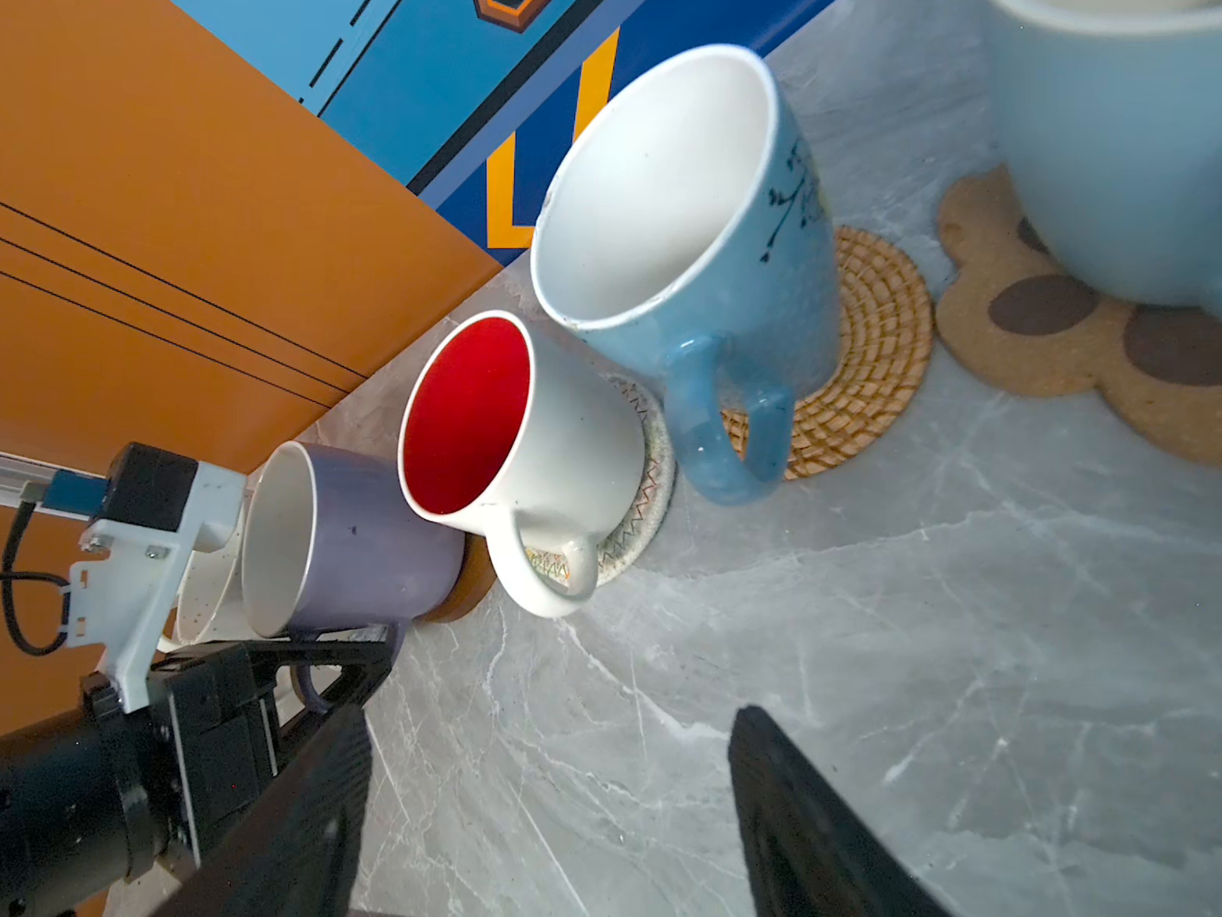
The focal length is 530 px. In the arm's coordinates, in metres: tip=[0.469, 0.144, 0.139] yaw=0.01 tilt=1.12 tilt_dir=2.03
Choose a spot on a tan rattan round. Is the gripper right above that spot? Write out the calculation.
Tan rattan round: at (871, 346)
Spot straight below the gripper: (797, 728)
Error right in the image ≈ 0.055 m
Error up in the image ≈ 0.118 m
Image right, in the arm's axes = (cos(yaw), sin(yaw)) = (cos(0.01), sin(0.01)) = (1.000, 0.010)
Image up, in the arm's axes = (-sin(yaw), cos(yaw)) = (-0.010, 1.000)
Move = error right × image right + error up × image up = 0.055 × (1.000, 0.010) + 0.118 × (-0.010, 1.000) = (0.054, 0.119) m
Goal = tip + move = (0.469, 0.144) + (0.054, 0.119) = (0.523, 0.263) m
Length of the move = √(0.054² + 0.119²) = 0.131 m
Lined up (within 0.02 m)? 0.131 ≥ 0.02, so no
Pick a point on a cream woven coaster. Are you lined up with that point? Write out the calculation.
Cream woven coaster: at (644, 499)
Spot straight below the gripper: (797, 728)
Error right in the image ≈ -0.047 m
Error up in the image ≈ 0.087 m
Image right, in the arm's axes = (cos(yaw), sin(yaw)) = (cos(0.01), sin(0.01)) = (1.000, 0.010)
Image up, in the arm's axes = (-sin(yaw), cos(yaw)) = (-0.010, 1.000)
Move = error right × image right + error up × image up = -0.047 × (1.000, 0.010) + 0.087 × (-0.010, 1.000) = (-0.048, 0.087) m
Goal = tip + move = (0.469, 0.144) + (-0.048, 0.087) = (0.421, 0.231) m
Length of the move = √((-0.048)² + 0.087²) = 0.099 m
Lined up (within 0.02 m)? 0.099 ≥ 0.02, so no
